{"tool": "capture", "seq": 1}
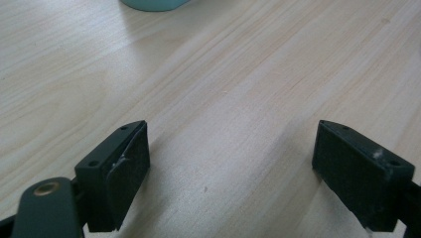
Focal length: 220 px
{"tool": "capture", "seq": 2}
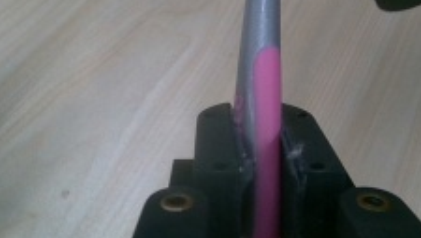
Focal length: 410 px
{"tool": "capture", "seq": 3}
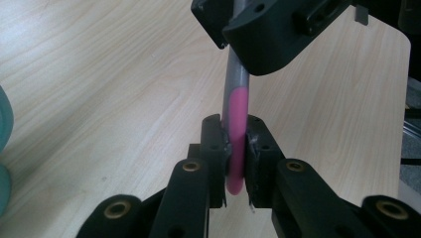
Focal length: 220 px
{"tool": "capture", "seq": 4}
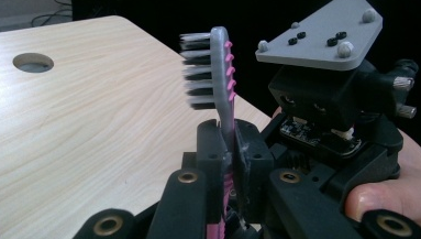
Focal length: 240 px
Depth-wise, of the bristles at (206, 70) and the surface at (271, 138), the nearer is the bristles at (206, 70).
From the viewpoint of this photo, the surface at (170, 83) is 17.4 in away.
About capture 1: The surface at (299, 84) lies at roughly 5.1 in from the camera.
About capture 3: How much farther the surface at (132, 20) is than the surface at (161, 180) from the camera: 2.8 in.
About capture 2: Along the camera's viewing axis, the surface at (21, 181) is 6.8 in out.
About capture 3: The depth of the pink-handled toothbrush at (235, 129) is 3.2 in.
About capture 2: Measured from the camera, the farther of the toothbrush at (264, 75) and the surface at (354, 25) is the surface at (354, 25).
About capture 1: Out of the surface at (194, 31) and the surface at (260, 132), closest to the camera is the surface at (260, 132).
